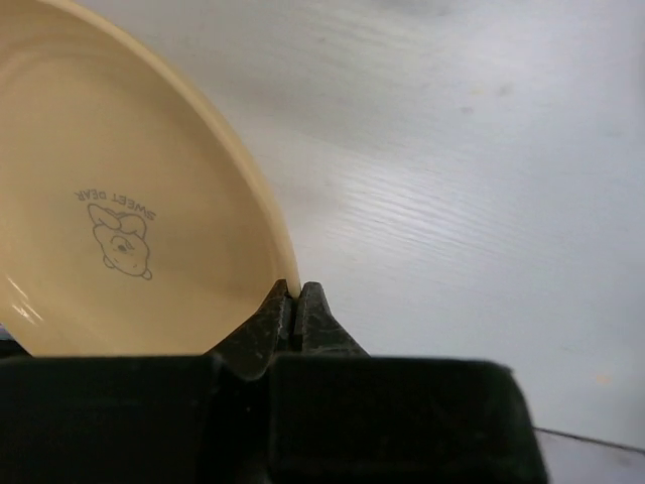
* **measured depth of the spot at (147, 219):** 0.16 meters.
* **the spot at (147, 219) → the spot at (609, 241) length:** 0.24 meters.
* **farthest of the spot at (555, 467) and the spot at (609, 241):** The spot at (555, 467).
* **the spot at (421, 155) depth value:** 0.20 meters.
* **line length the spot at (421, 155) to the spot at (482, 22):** 0.06 meters.
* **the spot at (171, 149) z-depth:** 0.15 meters.
